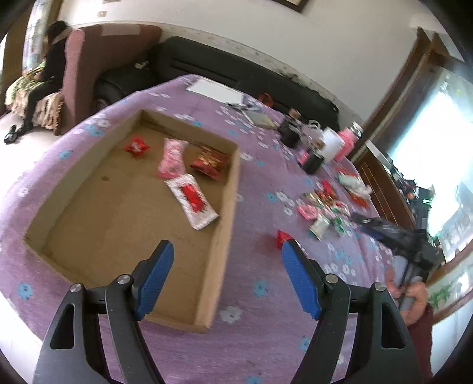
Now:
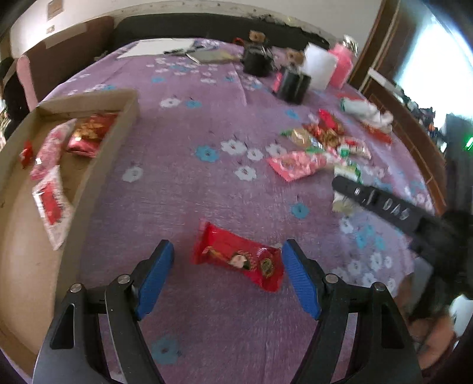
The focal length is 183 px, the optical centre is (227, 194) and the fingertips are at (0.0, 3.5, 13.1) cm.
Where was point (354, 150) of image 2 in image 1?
[340, 209]
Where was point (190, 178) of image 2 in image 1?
[266, 208]
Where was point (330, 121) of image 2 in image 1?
[329, 189]
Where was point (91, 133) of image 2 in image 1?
[213, 163]
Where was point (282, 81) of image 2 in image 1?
[307, 158]
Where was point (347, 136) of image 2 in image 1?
[337, 200]
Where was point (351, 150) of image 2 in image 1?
[338, 209]
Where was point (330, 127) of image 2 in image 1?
[329, 193]
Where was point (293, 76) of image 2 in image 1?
[314, 157]
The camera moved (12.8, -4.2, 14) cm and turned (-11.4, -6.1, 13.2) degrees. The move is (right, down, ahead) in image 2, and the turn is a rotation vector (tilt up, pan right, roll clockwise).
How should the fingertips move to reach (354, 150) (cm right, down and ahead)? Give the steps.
Match in image 1: (340, 209)
Lens distortion: too large to triangulate
Estimated depth ≈ 22.9 cm
Right of the camera ≈ 19.8 cm
Down from the camera ≈ -6.8 cm
Offset = (right, down, depth) - fingertips = (19.8, -6.8, 22.9) - (0.0, 3.5, 13.1) = (19.8, -10.3, 9.8) cm
Between the fingers? no
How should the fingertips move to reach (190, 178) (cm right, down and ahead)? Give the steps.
Match in image 1: (266, 208)
Lens distortion: small
Corrected for the turn = (266, 208) rotated by (11.4, 6.1, -13.2) degrees = (285, 160)
Shift in x = 285 - 190 = 95 px
Pixels from centre = 285 - 227 = 58 px
Depth = (focal length · move right - pixels from centre · move ahead) / shift = (183 · 12.8 - 58 · 14) / 95 = (2342.4 - 812) / 95 = 1530.4 / 95 = 16.1 cm
Right of the camera = (x - centre x) · depth / focal length = (190 - 227) · 16.1 / 183 = -3.3 cm
Down from the camera = (y - centre y) · depth / focal length = (178 - 194) · 16.1 / 183 = -1.4 cm
Offset = (right, down, depth) - fingertips = (-3.3, -1.4, 16.1) - (0.0, 3.5, 13.1) = (-3.3, -4.9, 3.0) cm
Between the fingers? no
